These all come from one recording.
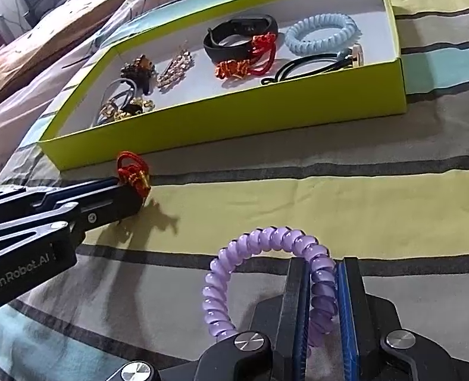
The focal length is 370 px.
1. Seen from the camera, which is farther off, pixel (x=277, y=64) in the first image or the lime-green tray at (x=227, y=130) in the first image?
pixel (x=277, y=64) in the first image
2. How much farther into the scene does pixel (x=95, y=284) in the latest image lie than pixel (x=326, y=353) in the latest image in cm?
7.5 cm
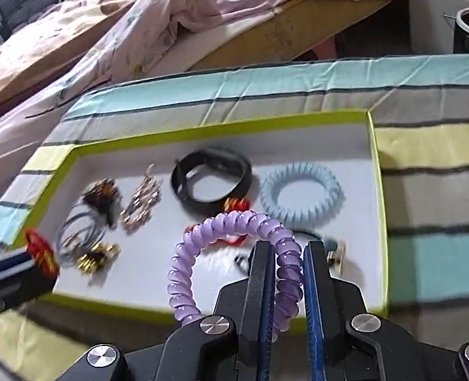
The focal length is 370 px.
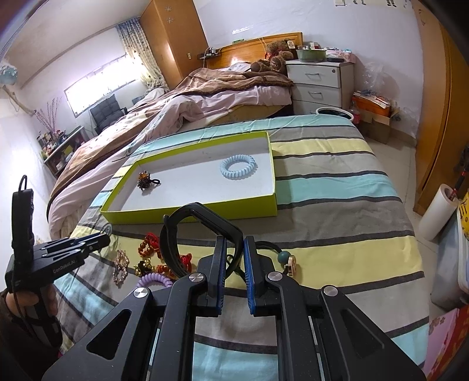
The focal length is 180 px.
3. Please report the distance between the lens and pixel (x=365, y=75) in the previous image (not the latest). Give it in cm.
32.0 cm
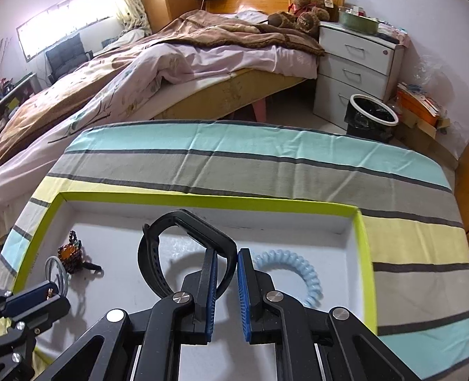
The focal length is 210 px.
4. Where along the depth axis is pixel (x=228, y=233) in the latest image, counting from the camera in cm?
16.1 cm
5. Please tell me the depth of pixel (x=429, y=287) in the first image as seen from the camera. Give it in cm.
11.8 cm
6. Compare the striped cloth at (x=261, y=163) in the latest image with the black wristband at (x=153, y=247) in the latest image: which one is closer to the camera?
the black wristband
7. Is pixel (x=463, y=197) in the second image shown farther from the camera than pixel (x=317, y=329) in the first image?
yes
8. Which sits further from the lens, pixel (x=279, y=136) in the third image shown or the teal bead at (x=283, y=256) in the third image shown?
pixel (x=279, y=136) in the third image shown
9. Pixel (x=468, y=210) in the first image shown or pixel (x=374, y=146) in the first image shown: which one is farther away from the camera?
pixel (x=374, y=146) in the first image shown
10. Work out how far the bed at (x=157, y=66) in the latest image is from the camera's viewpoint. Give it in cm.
53.9 cm
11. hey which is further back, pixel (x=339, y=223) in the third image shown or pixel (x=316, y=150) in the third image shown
pixel (x=316, y=150) in the third image shown
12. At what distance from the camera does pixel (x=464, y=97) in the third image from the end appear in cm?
26.0 cm
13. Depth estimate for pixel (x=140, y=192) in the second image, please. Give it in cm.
29.8 cm
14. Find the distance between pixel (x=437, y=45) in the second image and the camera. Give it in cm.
108.2 cm
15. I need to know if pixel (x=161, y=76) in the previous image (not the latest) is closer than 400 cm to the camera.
yes
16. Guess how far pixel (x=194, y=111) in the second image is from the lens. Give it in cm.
36.6 cm
